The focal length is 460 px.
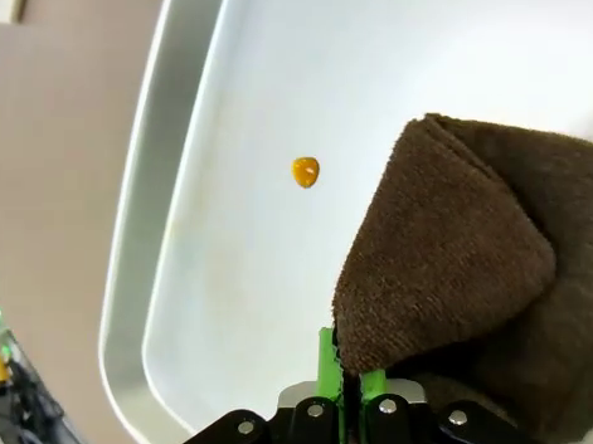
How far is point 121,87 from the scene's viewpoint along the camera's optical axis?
0.271 metres

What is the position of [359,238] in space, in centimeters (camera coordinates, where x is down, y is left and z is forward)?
(0.5, -1.8, 13.2)

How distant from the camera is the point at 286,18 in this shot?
194mm

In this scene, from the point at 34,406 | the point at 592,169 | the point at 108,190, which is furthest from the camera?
the point at 34,406

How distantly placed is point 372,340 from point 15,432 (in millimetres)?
1039

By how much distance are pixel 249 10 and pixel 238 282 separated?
13.4 centimetres

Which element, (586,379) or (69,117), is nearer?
(586,379)

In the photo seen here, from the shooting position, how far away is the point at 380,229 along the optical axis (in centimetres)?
12.8

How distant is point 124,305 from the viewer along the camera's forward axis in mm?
262

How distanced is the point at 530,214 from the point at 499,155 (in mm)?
19

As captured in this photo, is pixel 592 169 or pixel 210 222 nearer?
pixel 592 169

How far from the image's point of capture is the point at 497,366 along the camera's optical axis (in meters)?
0.126

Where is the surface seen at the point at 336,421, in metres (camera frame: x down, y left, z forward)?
(0.046, -0.010, 0.098)

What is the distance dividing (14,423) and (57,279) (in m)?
0.737

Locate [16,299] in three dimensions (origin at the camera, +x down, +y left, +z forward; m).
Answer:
(0.085, 0.299, 0.427)

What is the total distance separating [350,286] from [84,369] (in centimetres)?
30.5

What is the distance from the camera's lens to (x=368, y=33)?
17.2 centimetres

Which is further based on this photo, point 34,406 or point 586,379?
point 34,406

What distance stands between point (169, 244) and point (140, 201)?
0.101ft

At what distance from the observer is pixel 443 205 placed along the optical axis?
121mm

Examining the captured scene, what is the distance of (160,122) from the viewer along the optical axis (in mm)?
228

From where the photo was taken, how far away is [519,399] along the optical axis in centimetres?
12.3

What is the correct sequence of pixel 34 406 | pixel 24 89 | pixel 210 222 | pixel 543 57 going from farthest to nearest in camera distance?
pixel 34 406, pixel 24 89, pixel 210 222, pixel 543 57
